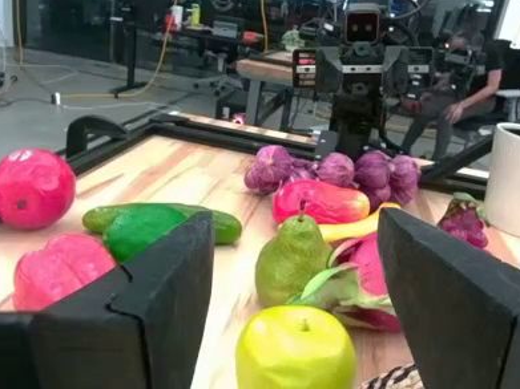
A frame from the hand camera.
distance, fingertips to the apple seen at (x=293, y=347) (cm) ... 16.8
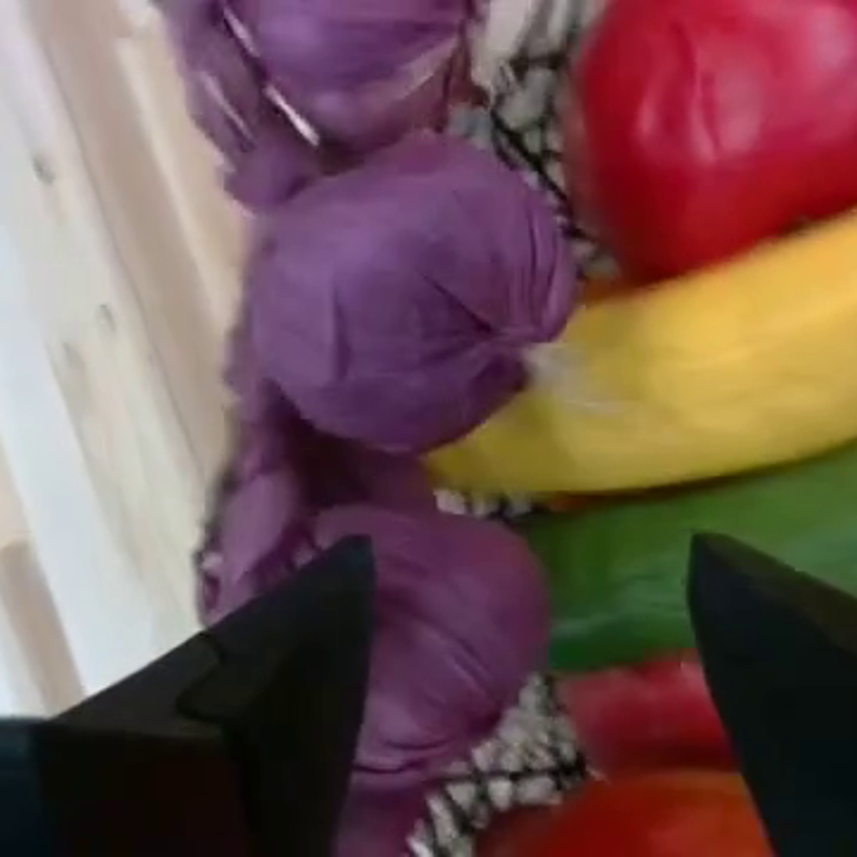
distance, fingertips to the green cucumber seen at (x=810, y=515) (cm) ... 6.5
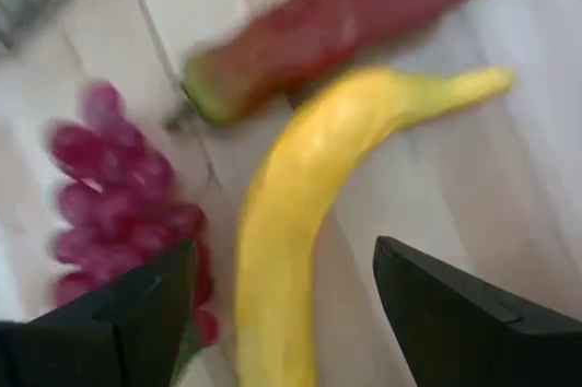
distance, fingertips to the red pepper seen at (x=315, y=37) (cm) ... 7.9
